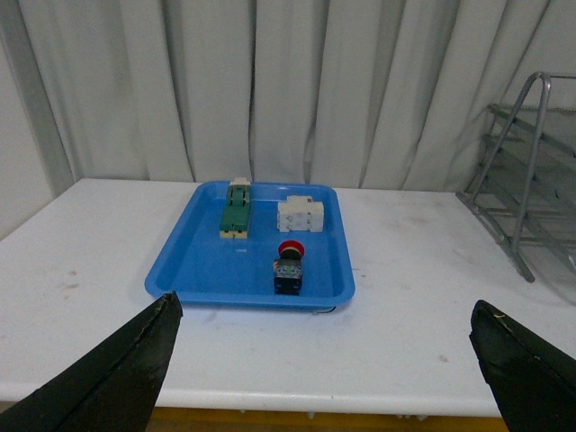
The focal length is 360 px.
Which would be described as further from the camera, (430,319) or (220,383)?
(430,319)

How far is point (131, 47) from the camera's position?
597mm

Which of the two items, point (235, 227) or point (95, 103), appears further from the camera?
point (95, 103)

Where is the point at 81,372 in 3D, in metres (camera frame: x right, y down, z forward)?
(-0.040, 0.029, 0.068)

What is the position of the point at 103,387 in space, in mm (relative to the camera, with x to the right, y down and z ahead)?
(-34, 31, 66)

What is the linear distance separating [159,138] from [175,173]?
79mm

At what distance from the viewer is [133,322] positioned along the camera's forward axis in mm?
83

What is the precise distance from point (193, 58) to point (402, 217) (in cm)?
46.2

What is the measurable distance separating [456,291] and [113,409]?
504mm

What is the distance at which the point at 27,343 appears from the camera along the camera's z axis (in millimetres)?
397

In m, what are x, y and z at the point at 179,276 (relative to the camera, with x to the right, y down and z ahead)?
(-0.150, 0.077, 0.498)

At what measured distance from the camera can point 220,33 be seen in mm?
581

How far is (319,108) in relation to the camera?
0.652 meters

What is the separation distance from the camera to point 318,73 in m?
0.628

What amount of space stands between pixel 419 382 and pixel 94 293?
1.337 ft

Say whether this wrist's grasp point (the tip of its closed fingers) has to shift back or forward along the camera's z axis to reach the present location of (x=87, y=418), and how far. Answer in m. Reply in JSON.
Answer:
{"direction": "back", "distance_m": 0.039}

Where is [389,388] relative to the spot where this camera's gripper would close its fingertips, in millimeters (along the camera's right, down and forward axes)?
(95, 149, 263)

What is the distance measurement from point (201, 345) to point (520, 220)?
1.586ft

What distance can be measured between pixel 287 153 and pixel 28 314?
0.482m

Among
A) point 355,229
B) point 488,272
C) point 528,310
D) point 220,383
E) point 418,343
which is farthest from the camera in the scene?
point 355,229

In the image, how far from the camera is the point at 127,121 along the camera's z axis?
26.60 inches

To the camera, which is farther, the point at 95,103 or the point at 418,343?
the point at 95,103

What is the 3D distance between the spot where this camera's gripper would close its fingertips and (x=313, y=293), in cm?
38.4

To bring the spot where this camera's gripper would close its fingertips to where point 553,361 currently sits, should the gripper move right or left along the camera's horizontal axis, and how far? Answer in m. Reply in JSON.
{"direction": "right", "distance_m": 0.047}

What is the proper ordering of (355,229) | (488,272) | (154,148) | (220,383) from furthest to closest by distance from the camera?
(154,148) > (355,229) > (488,272) > (220,383)

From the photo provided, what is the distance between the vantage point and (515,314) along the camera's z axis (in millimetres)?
458

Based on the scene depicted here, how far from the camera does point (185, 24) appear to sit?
576 millimetres
